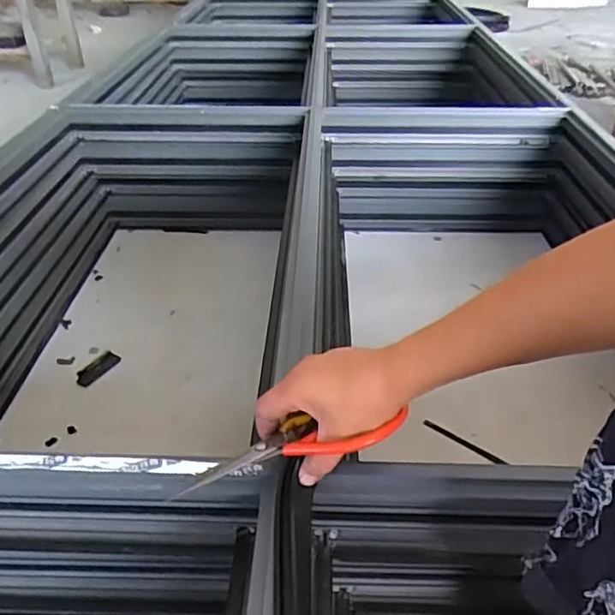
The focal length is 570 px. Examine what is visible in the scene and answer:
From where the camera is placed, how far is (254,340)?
1029mm

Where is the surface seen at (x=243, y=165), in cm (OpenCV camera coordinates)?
(-15.4, -34.2, 138.2)

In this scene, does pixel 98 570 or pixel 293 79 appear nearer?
pixel 98 570

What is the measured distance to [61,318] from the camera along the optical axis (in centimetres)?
116.2

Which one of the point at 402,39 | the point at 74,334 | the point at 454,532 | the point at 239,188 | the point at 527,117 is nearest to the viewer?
the point at 454,532

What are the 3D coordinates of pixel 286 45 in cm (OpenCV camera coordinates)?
(-8.0, -99.4, 217.5)

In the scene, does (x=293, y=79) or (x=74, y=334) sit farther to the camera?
(x=293, y=79)

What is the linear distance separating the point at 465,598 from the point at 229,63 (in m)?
2.143

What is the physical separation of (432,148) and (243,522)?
1.067 metres

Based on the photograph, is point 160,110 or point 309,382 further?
point 160,110

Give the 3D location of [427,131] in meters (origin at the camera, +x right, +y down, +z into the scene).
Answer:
(0.279, -0.407, 1.326)

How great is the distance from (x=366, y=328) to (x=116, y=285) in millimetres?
564

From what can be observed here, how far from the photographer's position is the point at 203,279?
126.8cm

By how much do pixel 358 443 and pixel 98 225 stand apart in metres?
1.212

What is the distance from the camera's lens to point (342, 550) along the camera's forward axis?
507 mm

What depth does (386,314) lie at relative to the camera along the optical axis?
4.103 feet

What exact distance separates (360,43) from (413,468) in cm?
203.1

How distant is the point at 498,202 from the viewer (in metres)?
1.464

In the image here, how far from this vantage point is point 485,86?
2363mm

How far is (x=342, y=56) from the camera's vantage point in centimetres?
220.9

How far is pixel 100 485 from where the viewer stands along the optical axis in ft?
1.590

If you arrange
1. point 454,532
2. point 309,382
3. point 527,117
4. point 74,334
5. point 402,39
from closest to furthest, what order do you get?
point 309,382, point 454,532, point 74,334, point 527,117, point 402,39

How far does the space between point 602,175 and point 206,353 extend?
0.977 m
